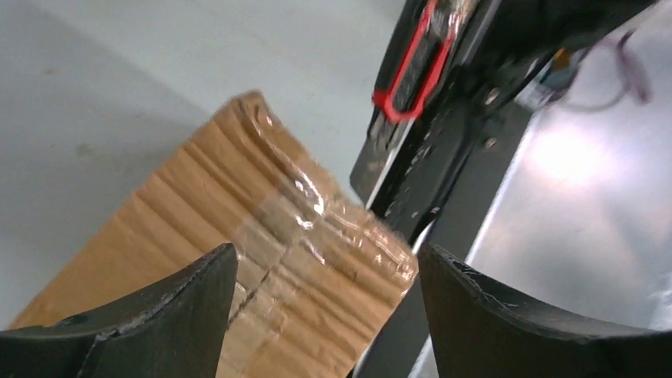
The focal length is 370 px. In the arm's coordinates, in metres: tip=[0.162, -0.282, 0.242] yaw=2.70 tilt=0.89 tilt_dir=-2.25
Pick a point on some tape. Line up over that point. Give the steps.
Tape: at (311, 228)
Spot straight below the gripper: (310, 242)
Offset right in the picture ~ 0.000 m
Offset up in the picture ~ 0.008 m
Picture right, in the arm's axes = (cos(yaw), sin(yaw)) = (cos(2.70), sin(2.70)) = (-0.904, 0.427)
Picture up, in the arm's axes = (-sin(yaw), cos(yaw)) = (-0.427, -0.904)
Move = offset right * picture right + offset up * picture up = 0.000 * (-0.904, 0.427) + 0.008 * (-0.427, -0.904) = (-0.003, -0.007) m
New position = tip + move = (0.162, -0.282) + (-0.003, -0.007) = (0.159, -0.289) m
Distance to move = sqrt((-0.003)**2 + (-0.007)**2) = 0.008 m
Lined up already (within 0.02 m)? 0.008 < 0.02, so yes
